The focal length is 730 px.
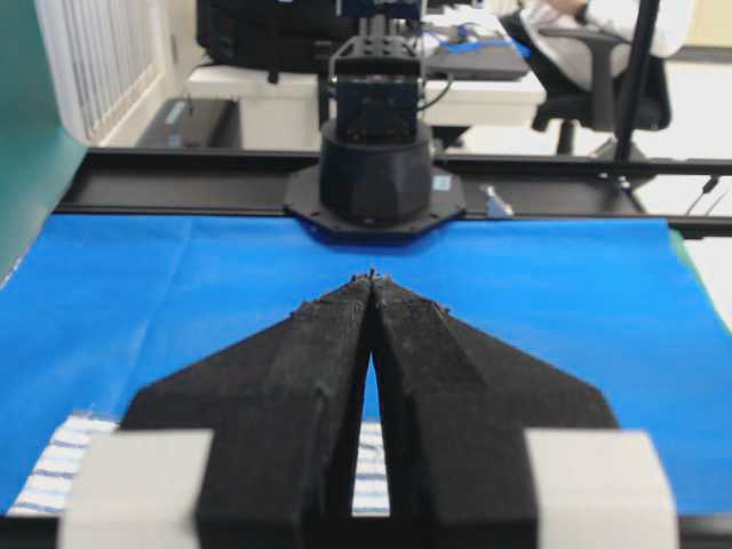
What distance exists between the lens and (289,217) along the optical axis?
2.708 ft

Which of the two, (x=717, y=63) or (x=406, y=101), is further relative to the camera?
(x=717, y=63)

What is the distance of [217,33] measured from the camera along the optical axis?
142.5 centimetres

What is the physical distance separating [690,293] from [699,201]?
0.240m

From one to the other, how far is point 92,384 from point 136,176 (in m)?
0.418

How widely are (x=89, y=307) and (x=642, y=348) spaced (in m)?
0.492

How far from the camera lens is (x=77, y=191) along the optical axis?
0.890 m

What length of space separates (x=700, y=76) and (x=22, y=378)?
13.034 ft

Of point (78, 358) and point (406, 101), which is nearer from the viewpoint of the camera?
point (78, 358)

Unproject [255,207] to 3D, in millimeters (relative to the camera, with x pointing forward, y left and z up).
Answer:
(848, 114, 72)

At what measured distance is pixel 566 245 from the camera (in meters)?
0.769

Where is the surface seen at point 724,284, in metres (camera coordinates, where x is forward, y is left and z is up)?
(0.716, -0.367, -0.014)

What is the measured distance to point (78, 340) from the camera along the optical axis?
0.625m

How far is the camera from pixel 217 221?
81.6 cm

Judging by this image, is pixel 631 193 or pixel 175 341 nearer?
pixel 175 341

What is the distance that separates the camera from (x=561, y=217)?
82.9 centimetres

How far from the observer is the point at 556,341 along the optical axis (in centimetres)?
62.6

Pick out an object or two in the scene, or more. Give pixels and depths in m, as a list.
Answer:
- towel (58, 463): 0.503 m
- blue cloth (549, 296): 0.686 m
